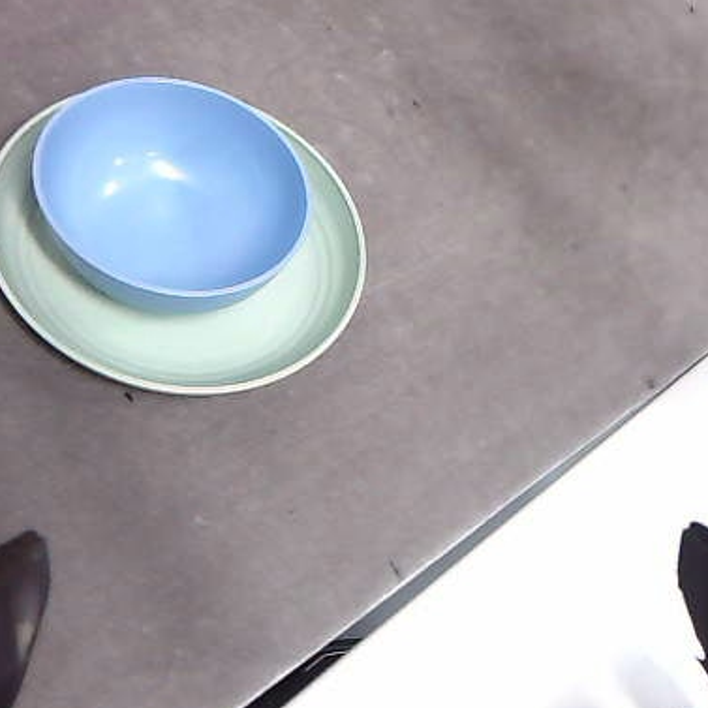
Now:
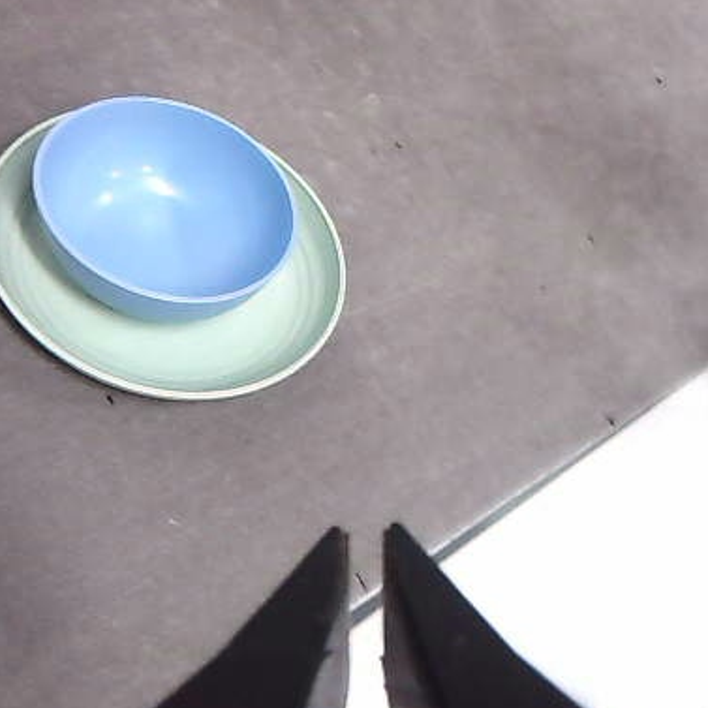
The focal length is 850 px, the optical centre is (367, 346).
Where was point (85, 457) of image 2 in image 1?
[106, 459]
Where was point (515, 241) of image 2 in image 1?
[543, 198]
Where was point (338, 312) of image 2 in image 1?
[360, 290]
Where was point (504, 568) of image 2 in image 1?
[540, 544]
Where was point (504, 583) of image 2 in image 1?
[543, 562]
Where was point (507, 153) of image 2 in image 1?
[531, 102]
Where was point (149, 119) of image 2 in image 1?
[150, 99]
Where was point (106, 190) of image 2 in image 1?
[110, 180]
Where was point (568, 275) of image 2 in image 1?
[600, 230]
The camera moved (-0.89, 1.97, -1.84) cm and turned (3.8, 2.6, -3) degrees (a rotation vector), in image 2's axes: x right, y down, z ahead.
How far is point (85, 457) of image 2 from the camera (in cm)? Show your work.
Match in image 1: (106, 459)
Lens distortion: small
Corrected for the turn = (106, 459) rotated by (-3.8, -2.6, 3) degrees = (53, 504)
Parallax in y = 504 - 457 = 47 px
Pixels from centre = 504 - 346 = 158 px
Depth = (focal length * move down - pixels from centre * move ahead) / parallax = (850 * 1.97 - 158 * (-1.84)) / 47 = (1674.5 - (-290.72)) / 47 = 1965.22 / 47 = 41.8 cm
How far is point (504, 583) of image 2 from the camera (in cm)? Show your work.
Match in image 1: (543, 562)
Lens distortion: small
Corrected for the turn = (543, 562) rotated by (-3.8, -2.6, 3) degrees = (493, 629)
Parallax in y = 629 - 583 = 46 px
Pixels from centre = 629 - 346 = 283 px
Depth = (focal length * move down - pixels from centre * move ahead) / parallax = (850 * 1.97 - 283 * (-1.84)) / 46 = (1674.5 - (-520.72)) / 46 = 2195.22 / 46 = 47.7 cm
